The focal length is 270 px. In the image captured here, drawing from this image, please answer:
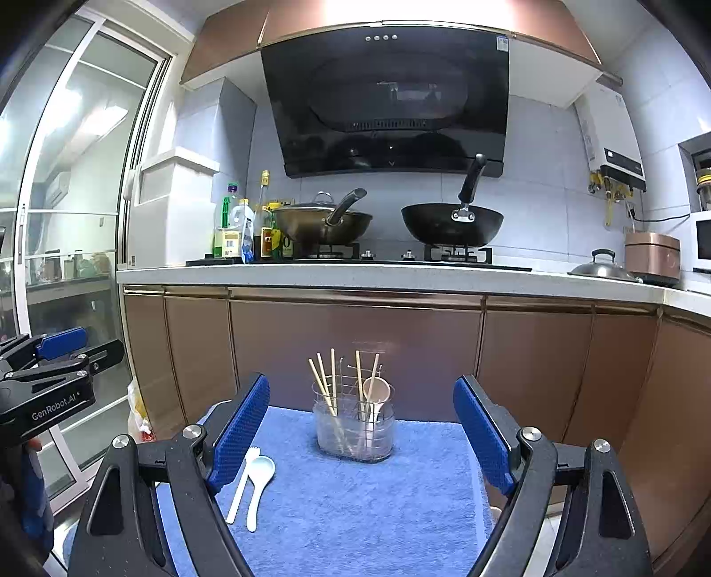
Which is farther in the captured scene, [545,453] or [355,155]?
[355,155]

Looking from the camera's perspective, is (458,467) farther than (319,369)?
No

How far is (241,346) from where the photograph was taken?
0.612m

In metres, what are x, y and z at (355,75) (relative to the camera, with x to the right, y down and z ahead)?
(-0.021, -0.739, 0.661)

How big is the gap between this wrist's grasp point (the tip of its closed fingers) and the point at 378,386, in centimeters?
34.0

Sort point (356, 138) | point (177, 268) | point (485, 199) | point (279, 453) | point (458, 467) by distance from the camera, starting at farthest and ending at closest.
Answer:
point (485, 199), point (356, 138), point (177, 268), point (279, 453), point (458, 467)

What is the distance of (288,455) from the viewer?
44.0 centimetres

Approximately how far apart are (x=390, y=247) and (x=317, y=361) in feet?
2.110

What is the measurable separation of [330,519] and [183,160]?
945 mm

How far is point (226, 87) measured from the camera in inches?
31.14

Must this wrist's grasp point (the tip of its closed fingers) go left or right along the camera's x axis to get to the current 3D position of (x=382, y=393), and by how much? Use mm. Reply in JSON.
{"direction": "right", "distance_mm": 34}

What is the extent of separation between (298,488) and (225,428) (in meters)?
0.387

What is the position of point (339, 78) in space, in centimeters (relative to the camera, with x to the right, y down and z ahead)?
(-7.3, -73.9, 67.4)

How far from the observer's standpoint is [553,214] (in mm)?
919

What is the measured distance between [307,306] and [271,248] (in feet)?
1.591

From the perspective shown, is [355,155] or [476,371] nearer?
[476,371]

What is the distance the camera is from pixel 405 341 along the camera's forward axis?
54.0cm

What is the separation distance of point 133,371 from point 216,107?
3.631ft

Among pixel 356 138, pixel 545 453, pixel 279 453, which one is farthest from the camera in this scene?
pixel 356 138

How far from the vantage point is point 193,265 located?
65.0 cm

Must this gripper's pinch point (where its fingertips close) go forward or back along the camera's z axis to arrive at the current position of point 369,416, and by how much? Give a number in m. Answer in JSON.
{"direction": "forward", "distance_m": 0.306}

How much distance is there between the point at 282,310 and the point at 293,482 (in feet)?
1.149

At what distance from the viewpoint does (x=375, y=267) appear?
1.702 feet

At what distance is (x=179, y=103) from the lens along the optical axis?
2.589 ft

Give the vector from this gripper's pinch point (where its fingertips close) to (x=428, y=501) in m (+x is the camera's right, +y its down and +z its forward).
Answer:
(0.100, 0.266, 0.200)

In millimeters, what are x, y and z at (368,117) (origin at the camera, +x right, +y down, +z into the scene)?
(22, -577, 710)

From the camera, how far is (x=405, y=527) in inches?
11.07
